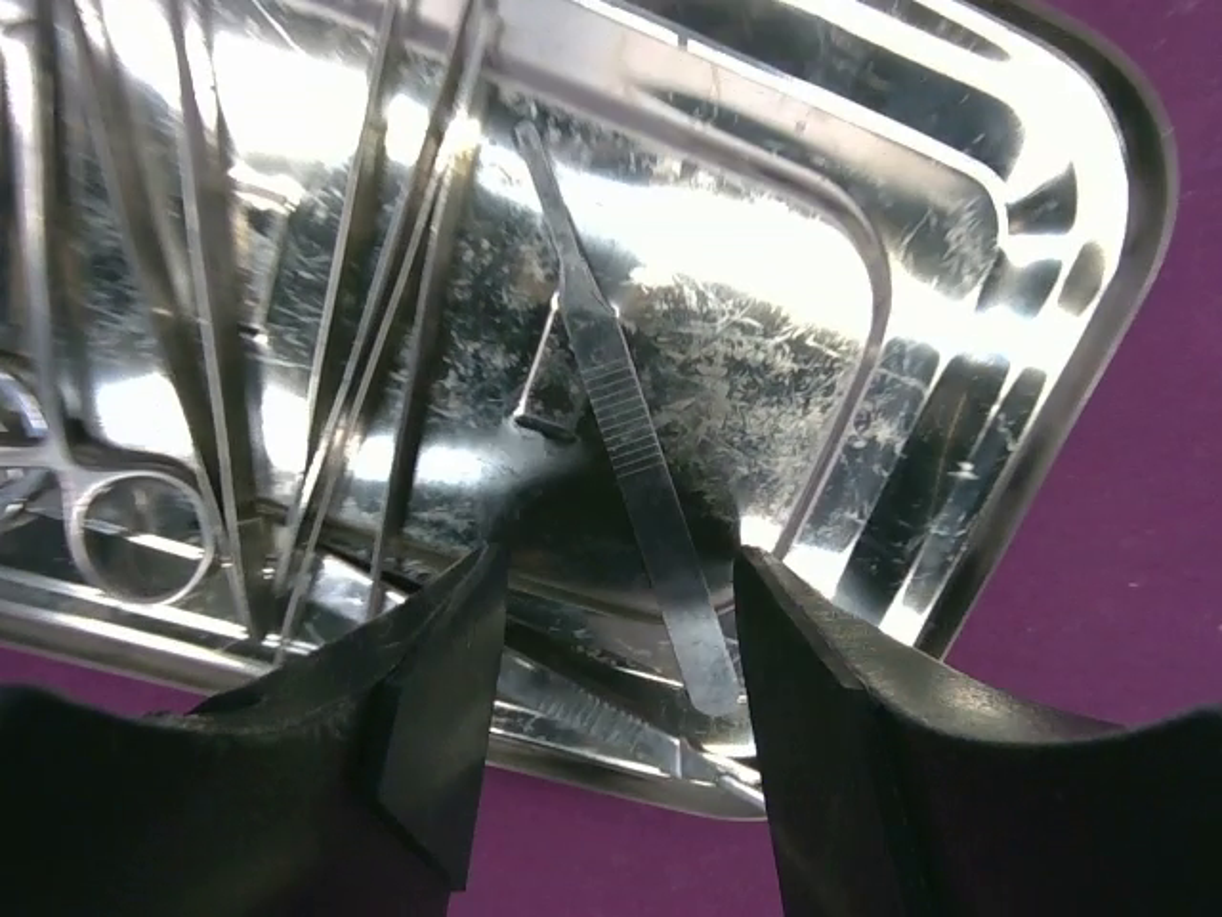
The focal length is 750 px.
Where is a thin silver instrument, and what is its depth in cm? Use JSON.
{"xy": [596, 339], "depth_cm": 14.1}
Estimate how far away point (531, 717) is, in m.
0.166
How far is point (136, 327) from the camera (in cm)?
13.2
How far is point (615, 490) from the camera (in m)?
0.150
